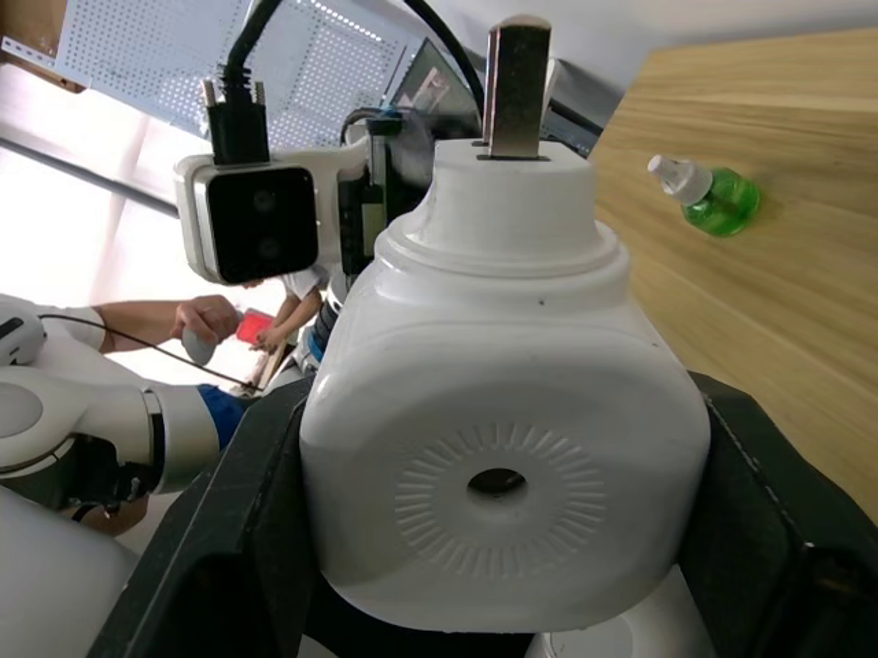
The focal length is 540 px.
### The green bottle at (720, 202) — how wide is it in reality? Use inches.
Looks like 1.5 inches.

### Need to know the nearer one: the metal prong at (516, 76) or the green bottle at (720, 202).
That's the metal prong.

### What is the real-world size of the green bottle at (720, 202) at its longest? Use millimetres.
Probably 78 millimetres.

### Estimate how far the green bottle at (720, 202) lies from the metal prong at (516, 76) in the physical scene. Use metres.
They're about 0.350 metres apart.

